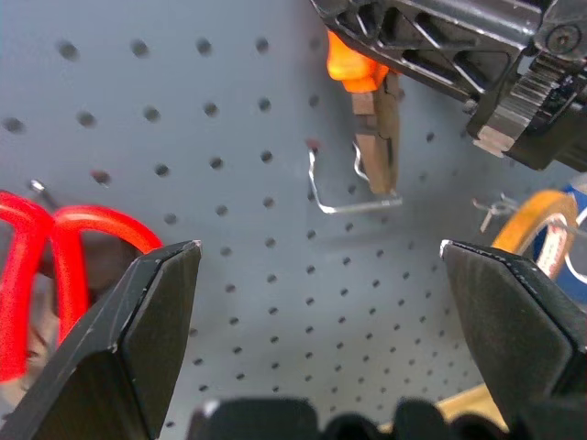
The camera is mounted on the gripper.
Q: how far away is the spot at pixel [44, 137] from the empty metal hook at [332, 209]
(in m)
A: 0.148 meters
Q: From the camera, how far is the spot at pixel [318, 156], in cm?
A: 20.1 centimeters
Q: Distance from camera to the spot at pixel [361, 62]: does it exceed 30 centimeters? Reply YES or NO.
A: NO
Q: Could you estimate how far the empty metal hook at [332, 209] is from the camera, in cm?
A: 21.9 centimeters
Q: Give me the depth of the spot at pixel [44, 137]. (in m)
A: 0.149 meters
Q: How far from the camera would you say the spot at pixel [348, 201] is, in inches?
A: 8.7 inches
